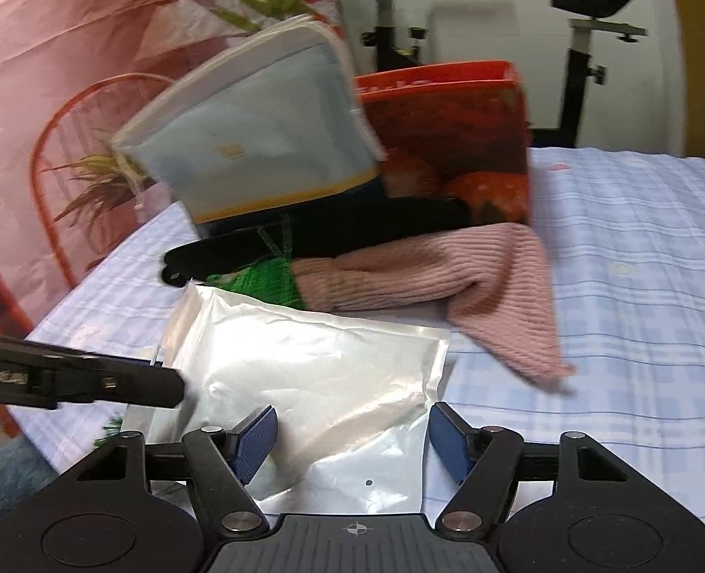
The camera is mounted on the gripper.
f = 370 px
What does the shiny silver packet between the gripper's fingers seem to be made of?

Foil or metallic plastic film

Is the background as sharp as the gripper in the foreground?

No, the background looks softer and blurrier than the gripper.

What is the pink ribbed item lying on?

The checked tablecloth

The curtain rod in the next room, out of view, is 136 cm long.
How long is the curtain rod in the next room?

136 cm

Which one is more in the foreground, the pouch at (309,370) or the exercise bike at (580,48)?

The pouch

